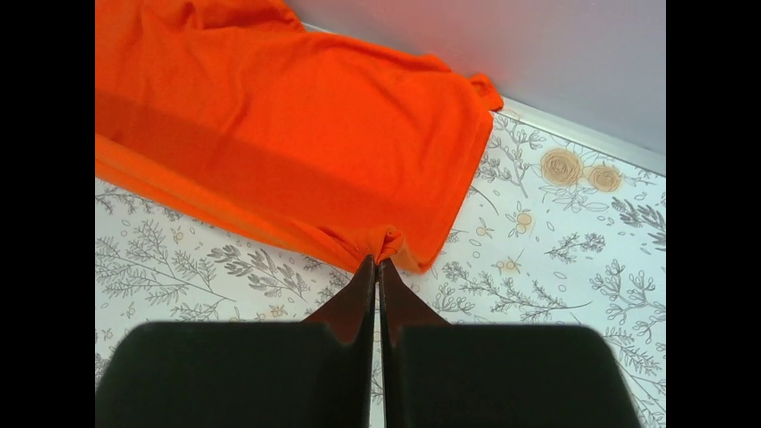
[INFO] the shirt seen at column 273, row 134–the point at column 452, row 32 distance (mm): 204
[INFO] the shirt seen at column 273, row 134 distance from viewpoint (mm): 364
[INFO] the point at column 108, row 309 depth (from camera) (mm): 338
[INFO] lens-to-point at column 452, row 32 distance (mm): 336
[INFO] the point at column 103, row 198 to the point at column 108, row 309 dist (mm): 121
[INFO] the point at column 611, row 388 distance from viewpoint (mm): 30
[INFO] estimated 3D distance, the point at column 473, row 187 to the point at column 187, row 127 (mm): 305
